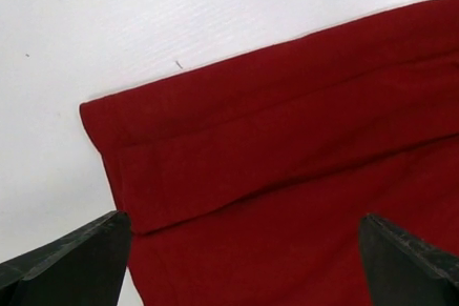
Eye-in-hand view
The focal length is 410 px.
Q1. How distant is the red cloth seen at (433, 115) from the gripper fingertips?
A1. 0.165 m

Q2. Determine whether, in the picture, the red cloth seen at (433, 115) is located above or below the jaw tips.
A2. above

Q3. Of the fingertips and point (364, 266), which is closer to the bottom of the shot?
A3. point (364, 266)

